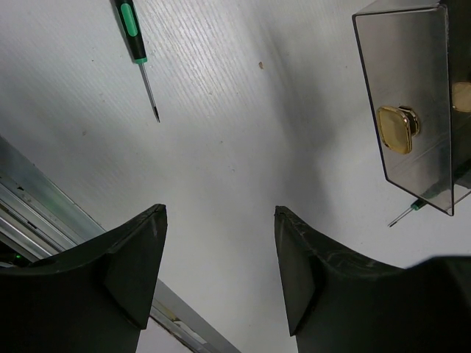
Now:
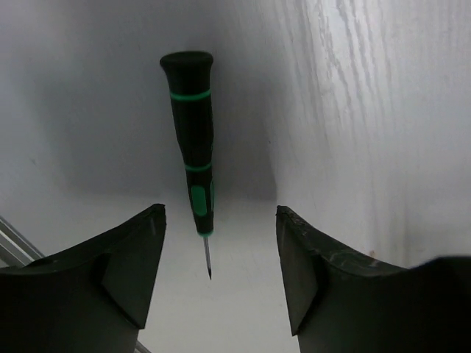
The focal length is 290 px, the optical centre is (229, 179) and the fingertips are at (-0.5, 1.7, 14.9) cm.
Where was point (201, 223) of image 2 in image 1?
[135, 45]
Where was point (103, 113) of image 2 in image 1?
out of view
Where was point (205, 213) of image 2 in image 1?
[136, 34]
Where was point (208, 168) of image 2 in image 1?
out of view
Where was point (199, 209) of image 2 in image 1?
[131, 29]
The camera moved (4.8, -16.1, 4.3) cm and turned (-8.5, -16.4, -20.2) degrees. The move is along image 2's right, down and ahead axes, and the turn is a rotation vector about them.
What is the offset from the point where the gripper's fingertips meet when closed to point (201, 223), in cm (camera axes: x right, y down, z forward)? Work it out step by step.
In image 1: (135, 45)
Lens distortion: small
Without the rotation = (135, 45) rotated by (8.5, 16.4, 20.2) degrees = (277, -18)
Parallax in y = -18 - 223 = -241 px
Pixels from centre = -18 - 179 = -197 px
Depth = (focal length * move down - pixels from centre * move ahead) / parallax = (290 * (-16.1) - (-197) * 4.3) / (-241) = (-4669 - (-847.1)) / (-241) = -3821.9 / (-241) = 15.9 cm
Right of the camera = (x - centre x) * depth / focal length = (201 - 229) * 15.9 / 290 = -1.5 cm
Down from the camera = (y - centre y) * depth / focal length = (223 - 179) * 15.9 / 290 = 2.4 cm
Offset = (right, down, depth) - fingertips = (-1.5, 2.4, 15.9) - (-0.5, 1.7, 14.9) = (-1.0, 0.7, 1.0) cm
Between the fingers? maybe
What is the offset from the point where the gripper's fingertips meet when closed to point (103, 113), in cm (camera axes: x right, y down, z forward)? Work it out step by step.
In image 1: out of view, so can't triangulate
Depth ≈ 13.2 cm
Right of the camera = (x - centre x) * depth / focal length = (103 - 229) * 13.2 / 290 = -5.7 cm
Down from the camera = (y - centre y) * depth / focal length = (113 - 179) * 13.2 / 290 = -3.0 cm
Offset = (right, down, depth) - fingertips = (-5.7, -3.0, 13.2) - (-0.5, 1.7, 14.9) = (-5.2, -4.7, -1.7) cm
Between the fingers? no
